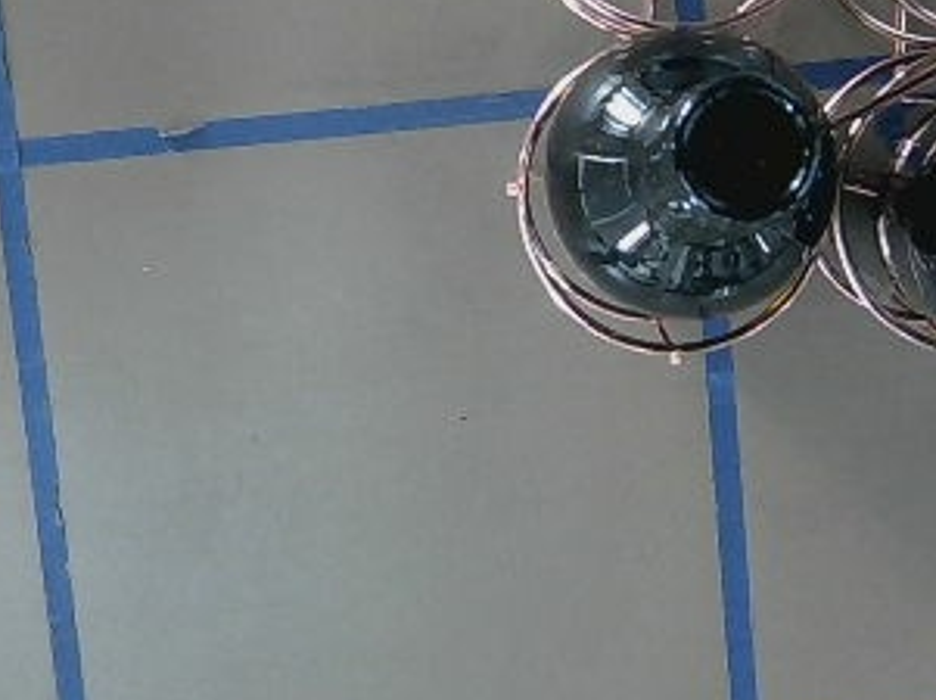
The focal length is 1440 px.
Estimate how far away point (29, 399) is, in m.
0.514
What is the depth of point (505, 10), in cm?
50.0
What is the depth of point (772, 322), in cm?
50.8
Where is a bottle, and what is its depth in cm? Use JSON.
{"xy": [688, 150], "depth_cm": 25.0}
